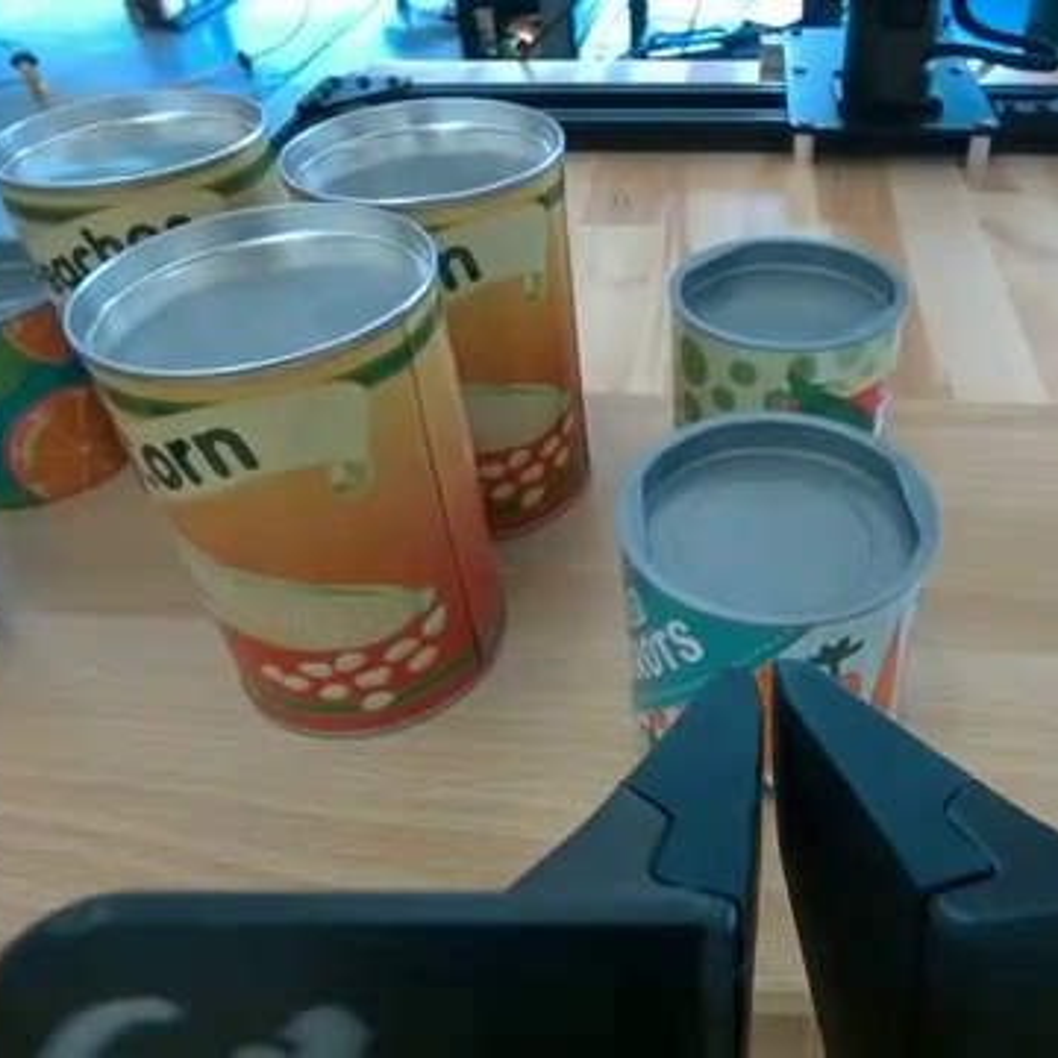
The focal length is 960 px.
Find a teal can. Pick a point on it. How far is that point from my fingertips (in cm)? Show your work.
Where the fingertips would meet: at (759, 705), depth ≈ 11.0 cm
Teal can: at (777, 559), depth ≈ 19.0 cm
Ahead = object depth - fingertip depth = 19.0 - 11.0 = 8.0 cm
Right of the fingertips ≈ 1.1 cm
Down from the fingertips ≈ -1.5 cm
Distance = √(ahead² + right² + down²) = √(8.0² + 1.1² + (-1.5)²) = 8.2 cm
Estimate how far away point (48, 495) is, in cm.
28.3
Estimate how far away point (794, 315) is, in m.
0.26
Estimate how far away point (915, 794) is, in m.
0.07
